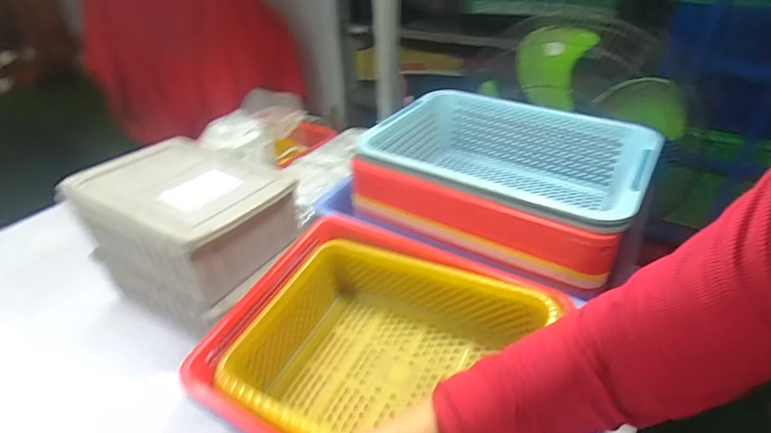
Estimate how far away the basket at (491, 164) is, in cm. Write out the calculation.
Endpoints: (364, 132), (647, 186)
Physical span ≈ 46.8 cm
Apparent span = √((647 - 364)² + (186 - 132)²) = 288 px
Focal length ≈ 440 px
Distance from the camera = focal length · physical span / apparent span = 440 · 46.8 / 288 = 71.5 cm
